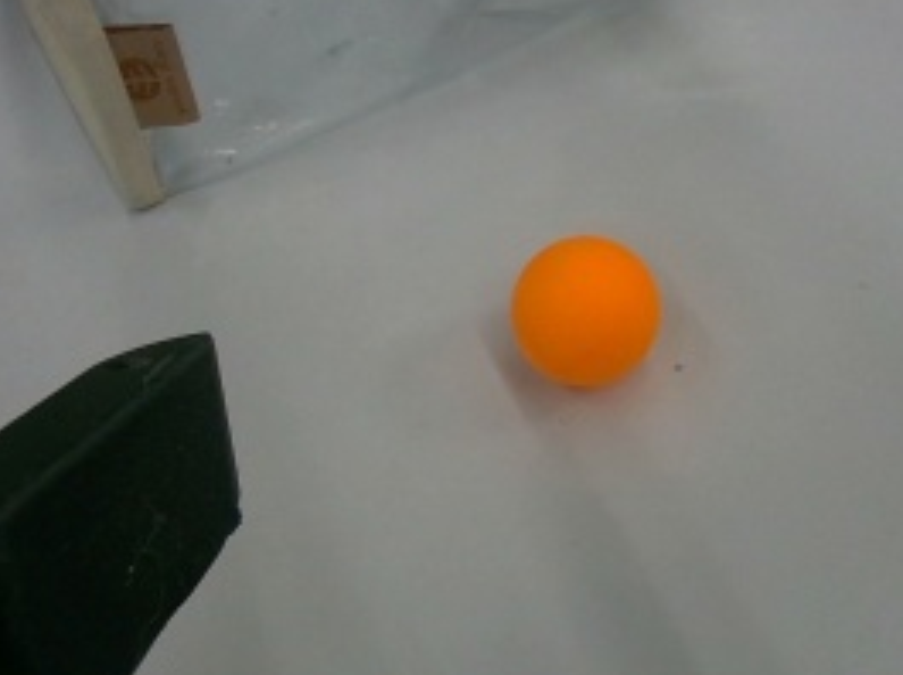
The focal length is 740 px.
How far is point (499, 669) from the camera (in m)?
0.176
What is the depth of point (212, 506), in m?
0.081
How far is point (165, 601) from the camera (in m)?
0.073
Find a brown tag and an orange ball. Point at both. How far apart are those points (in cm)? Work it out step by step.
Brown tag: at (144, 46), depth ≈ 20.6 cm
Orange ball: at (587, 298), depth ≈ 18.7 cm
Gap across the image ≈ 14.2 cm
Depth gap = 20.6 - 18.7 = 1.9 cm
Distance = √(gap across the image² + depth gap²) = √(14.2² + 1.9²) = 14.3 cm
